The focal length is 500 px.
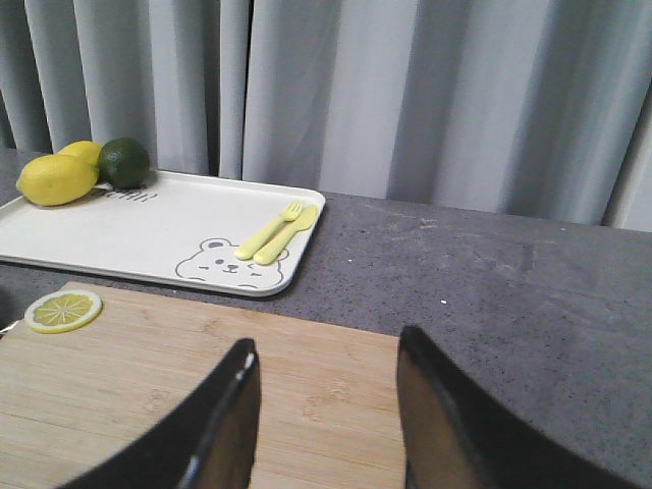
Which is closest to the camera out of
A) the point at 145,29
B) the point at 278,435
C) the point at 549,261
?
the point at 278,435

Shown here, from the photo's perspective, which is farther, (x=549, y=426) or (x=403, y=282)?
(x=403, y=282)

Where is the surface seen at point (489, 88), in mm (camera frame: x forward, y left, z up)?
(684, -226, 196)

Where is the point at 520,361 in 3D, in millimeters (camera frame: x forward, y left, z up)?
(440, -172, -112)

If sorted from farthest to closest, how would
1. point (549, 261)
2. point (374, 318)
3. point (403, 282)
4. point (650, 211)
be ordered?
1. point (650, 211)
2. point (549, 261)
3. point (403, 282)
4. point (374, 318)

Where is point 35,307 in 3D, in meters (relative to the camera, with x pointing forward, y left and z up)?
(0.435, 0.247, -0.064)

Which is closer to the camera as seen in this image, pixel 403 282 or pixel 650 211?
pixel 403 282

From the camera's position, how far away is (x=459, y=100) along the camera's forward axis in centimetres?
70.6

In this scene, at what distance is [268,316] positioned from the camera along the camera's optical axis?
0.45 m

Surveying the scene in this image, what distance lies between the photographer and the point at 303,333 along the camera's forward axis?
0.43 meters

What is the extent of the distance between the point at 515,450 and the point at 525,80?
677mm

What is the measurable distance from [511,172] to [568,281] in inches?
8.29

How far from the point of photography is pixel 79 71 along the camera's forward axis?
2.626ft

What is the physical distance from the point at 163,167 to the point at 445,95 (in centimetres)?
45.5

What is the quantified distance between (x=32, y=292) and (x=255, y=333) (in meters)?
0.23

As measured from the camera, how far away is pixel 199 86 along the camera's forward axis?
742mm

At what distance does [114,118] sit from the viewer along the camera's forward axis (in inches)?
31.22

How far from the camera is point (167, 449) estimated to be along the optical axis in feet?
0.23

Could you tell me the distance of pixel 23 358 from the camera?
0.39 metres

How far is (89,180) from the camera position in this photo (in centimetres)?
65.3

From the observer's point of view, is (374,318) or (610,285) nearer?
(374,318)

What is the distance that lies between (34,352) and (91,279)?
0.12m

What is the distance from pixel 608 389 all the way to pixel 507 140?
385 millimetres
